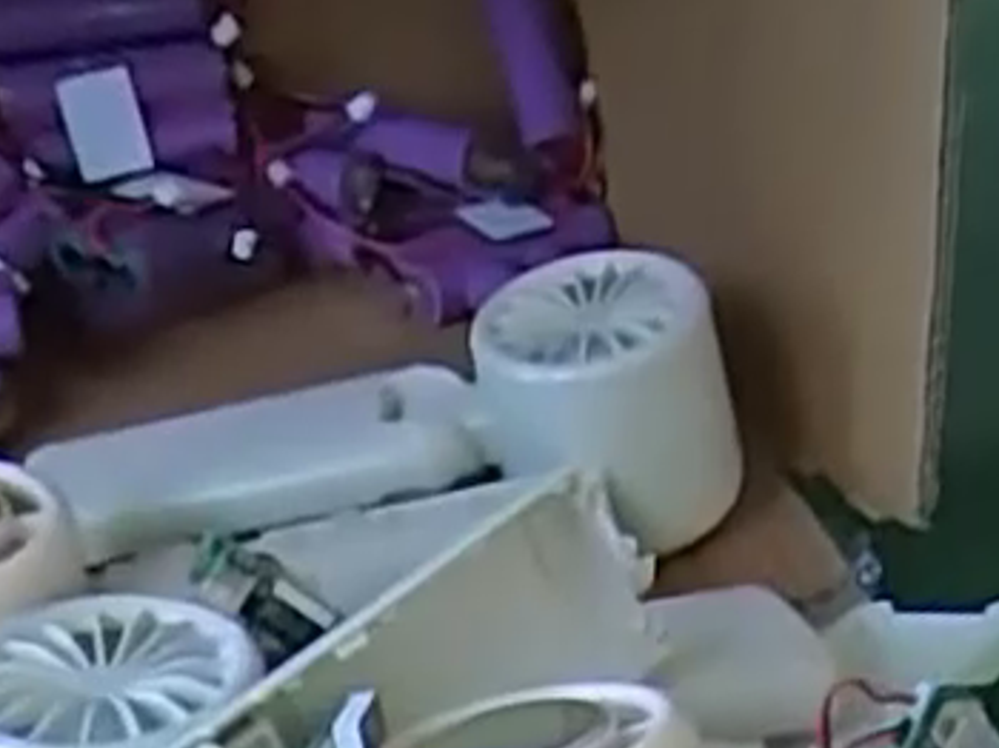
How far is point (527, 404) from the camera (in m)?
0.411
